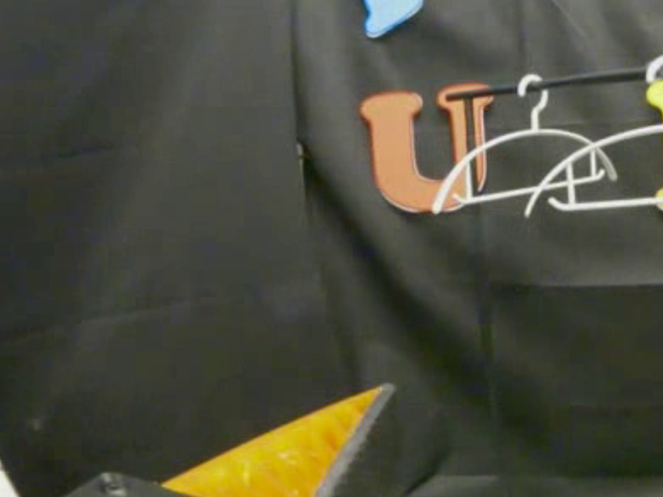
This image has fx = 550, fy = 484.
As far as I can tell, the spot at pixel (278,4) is 111.8 centimetres from the camera.
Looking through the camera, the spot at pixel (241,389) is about 111.8 centimetres away.
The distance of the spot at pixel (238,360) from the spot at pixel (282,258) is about 26.4 centimetres.
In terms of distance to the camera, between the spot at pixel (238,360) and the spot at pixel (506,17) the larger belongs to the spot at pixel (238,360).
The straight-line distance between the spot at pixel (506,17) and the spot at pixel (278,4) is 51.8 centimetres.
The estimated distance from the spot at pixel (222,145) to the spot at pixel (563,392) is 90.5 centimetres.
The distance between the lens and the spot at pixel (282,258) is 117.4 centimetres.
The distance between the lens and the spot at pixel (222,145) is 107.7 centimetres.
